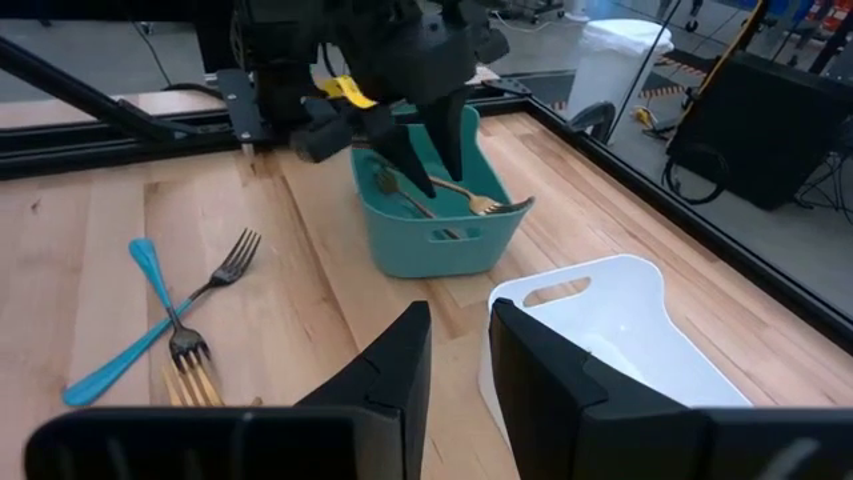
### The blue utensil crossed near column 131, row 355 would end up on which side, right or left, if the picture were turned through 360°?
left

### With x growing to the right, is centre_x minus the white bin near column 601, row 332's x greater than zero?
no

